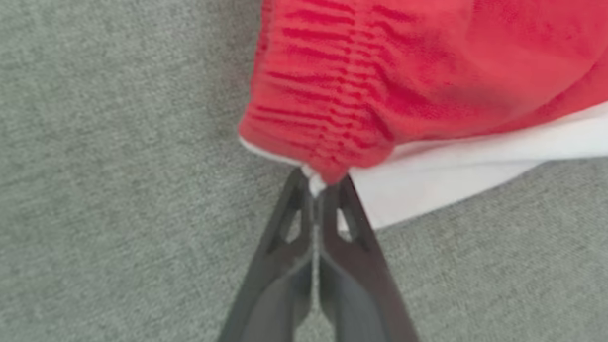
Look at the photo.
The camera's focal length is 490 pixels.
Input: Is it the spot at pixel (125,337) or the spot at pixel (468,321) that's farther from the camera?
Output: the spot at pixel (468,321)
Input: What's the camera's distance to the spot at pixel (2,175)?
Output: 103 mm
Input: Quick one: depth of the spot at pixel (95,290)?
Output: 109 mm
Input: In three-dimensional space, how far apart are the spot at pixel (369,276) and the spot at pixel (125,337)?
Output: 66 mm
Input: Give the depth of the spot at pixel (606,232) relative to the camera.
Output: 147 mm
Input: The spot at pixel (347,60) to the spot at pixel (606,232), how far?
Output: 111 mm
